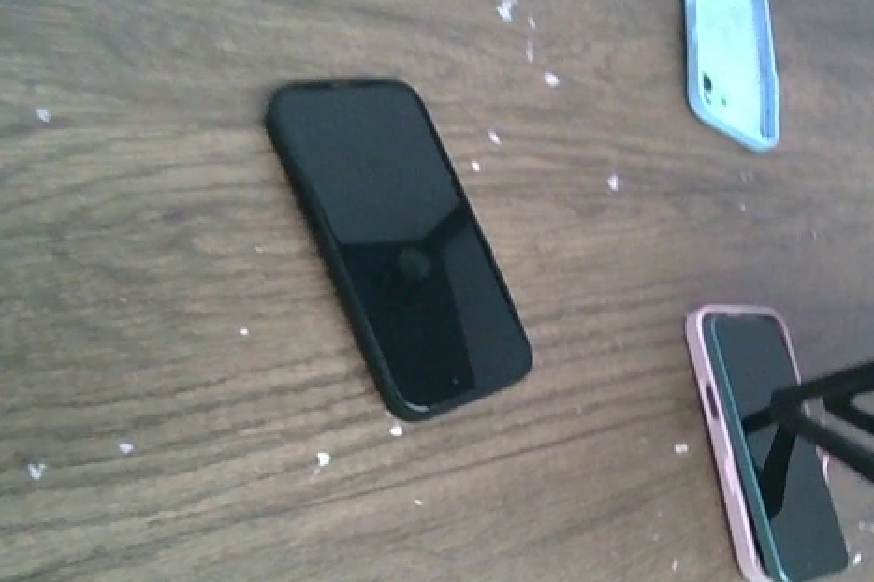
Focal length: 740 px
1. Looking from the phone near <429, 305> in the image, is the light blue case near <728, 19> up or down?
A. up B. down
A
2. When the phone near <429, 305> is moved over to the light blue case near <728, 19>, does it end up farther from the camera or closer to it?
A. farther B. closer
A
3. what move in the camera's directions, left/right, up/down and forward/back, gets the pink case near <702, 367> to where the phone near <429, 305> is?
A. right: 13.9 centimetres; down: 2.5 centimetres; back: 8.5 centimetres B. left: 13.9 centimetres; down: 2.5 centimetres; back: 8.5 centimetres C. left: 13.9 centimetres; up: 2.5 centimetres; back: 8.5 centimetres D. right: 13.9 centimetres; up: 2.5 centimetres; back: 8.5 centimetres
C
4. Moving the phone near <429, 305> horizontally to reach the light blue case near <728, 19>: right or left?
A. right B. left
A
